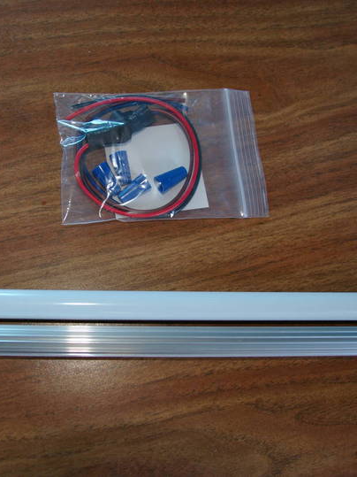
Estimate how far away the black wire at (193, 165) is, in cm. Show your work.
Endpoints: (74, 160), (201, 160)
Real size ≈ 6.9 cm
Size in pixels = 201 - 74 = 127 px
Focal length ≈ 540 px
Depth = focal length · real size / size in pixels = 540 · 6.9 / 127 = 29.3 cm
